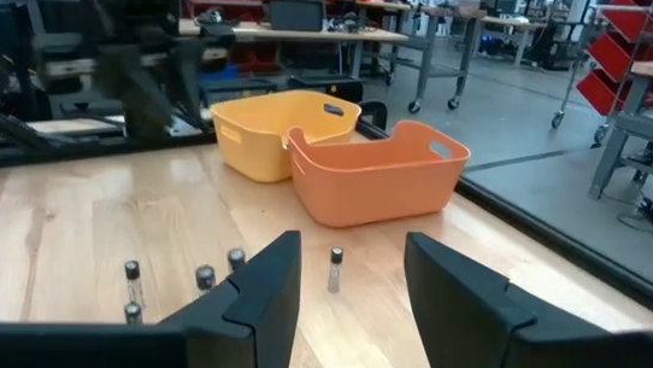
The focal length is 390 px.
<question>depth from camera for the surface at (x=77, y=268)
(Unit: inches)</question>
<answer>Approx. 14 inches.</answer>
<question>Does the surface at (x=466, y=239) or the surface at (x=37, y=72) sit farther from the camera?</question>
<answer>The surface at (x=466, y=239).</answer>
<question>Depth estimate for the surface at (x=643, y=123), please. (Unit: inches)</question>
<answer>Approx. 90 inches.</answer>
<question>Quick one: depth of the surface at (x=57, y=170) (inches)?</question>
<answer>Approx. 20 inches.</answer>
